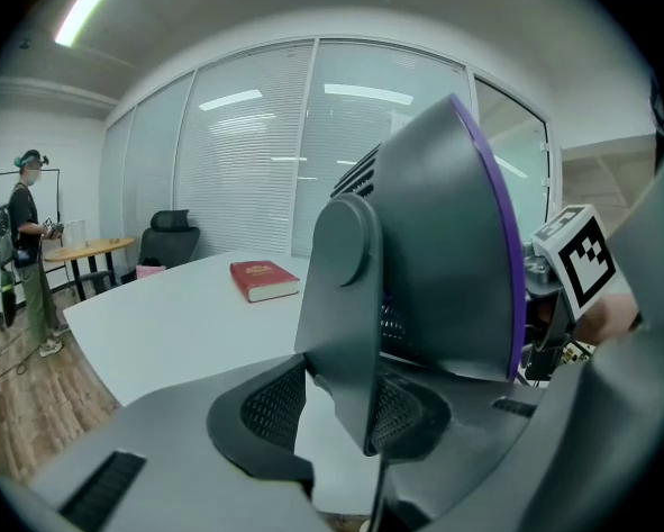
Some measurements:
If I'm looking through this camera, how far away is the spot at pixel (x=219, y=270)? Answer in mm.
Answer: roughly 664 millimeters
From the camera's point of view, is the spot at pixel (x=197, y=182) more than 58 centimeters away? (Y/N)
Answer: Y
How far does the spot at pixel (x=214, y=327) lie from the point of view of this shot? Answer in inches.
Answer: roughly 12.5 inches
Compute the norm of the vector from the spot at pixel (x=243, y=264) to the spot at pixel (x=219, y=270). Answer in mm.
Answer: roughly 142 millimeters
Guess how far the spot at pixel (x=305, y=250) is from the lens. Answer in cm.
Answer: roughly 107.8 centimeters
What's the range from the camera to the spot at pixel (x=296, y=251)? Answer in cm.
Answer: roughly 108.1 centimeters
